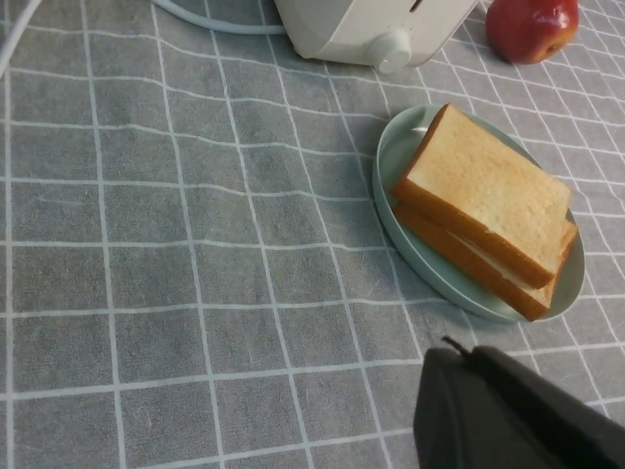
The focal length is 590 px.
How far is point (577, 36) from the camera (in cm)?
69.2
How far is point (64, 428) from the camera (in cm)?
27.0
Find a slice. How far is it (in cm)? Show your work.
Location: (471, 183)
Opposite edges: (418, 148), (560, 240)
Span in pixels = √((560 − 418)² + (240 − 148)²) = 169 px
Physical span ≈ 11.6 cm
Distance from the camera = focal length × physical span ÷ span in pixels = 590 × 11.6 ÷ 169 = 40.5 cm
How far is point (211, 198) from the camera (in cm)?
36.2
